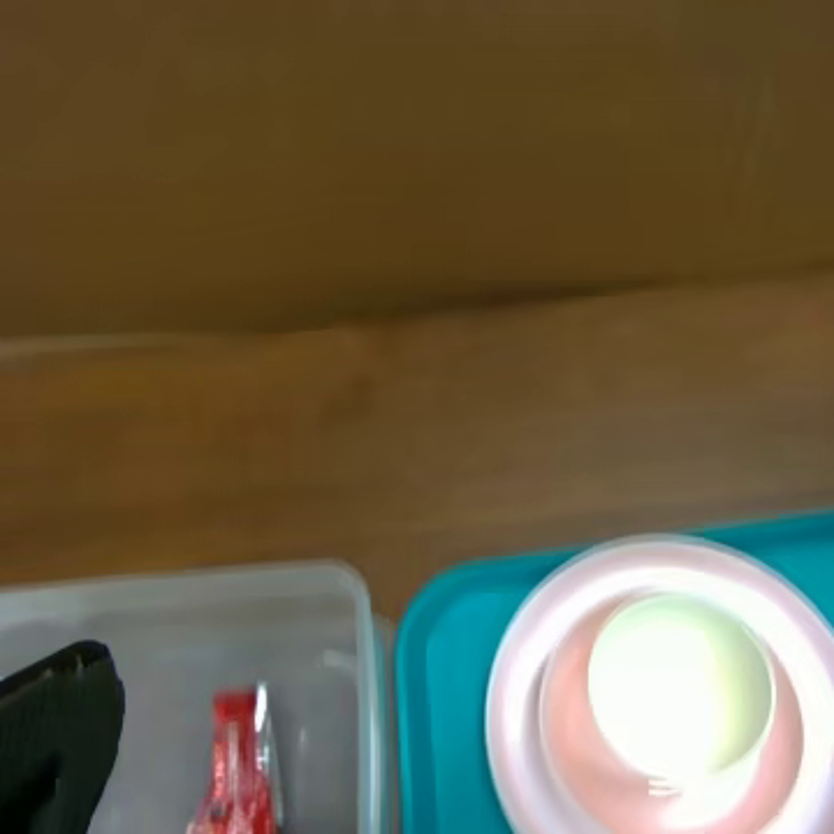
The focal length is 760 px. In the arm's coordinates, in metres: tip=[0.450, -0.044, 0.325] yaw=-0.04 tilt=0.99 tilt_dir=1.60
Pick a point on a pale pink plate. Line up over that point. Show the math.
Pale pink plate: at (566, 791)
Where the gripper would land: (545, 817)
Gap right in the image ≈ 0.011 m
Gap up in the image ≈ 0.007 m
Image right, in the arm's axes = (cos(yaw), sin(yaw)) = (cos(-0.04), sin(-0.04)) = (0.999, -0.040)
Image up, in the arm's axes = (-sin(yaw), cos(yaw)) = (0.040, 0.999)
Move = gap right × image right + gap up × image up = 0.011 × (0.999, -0.040) + 0.007 × (0.040, 0.999) = (0.011, 0.007) m
Goal = tip + move = (0.450, -0.044) + (0.011, 0.007) = (0.461, -0.037) m
Distance to move = √(0.011² + 0.007²) = 0.013 m
Lined up before moving (within 0.02 m)? 0.013 < 0.02, so yes
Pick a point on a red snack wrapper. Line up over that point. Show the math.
Red snack wrapper: at (242, 795)
Where the gripper would land: (545, 817)
Gap right in the image ≈ -0.147 m
Gap up in the image ≈ 0.007 m
Image right, in the arm's axes = (cos(yaw), sin(yaw)) = (cos(-0.04), sin(-0.04)) = (0.999, -0.040)
Image up, in the arm's axes = (-sin(yaw), cos(yaw)) = (0.040, 0.999)
Move = gap right × image right + gap up × image up = -0.147 × (0.999, -0.040) + 0.007 × (0.040, 0.999) = (-0.147, 0.013) m
Goal = tip + move = (0.450, -0.044) + (-0.147, 0.013) = (0.303, -0.031) m
Distance to move = √((-0.147)² + 0.013²) = 0.148 m
Lined up before moving (within 0.02 m)? 0.148 ≥ 0.02, so no
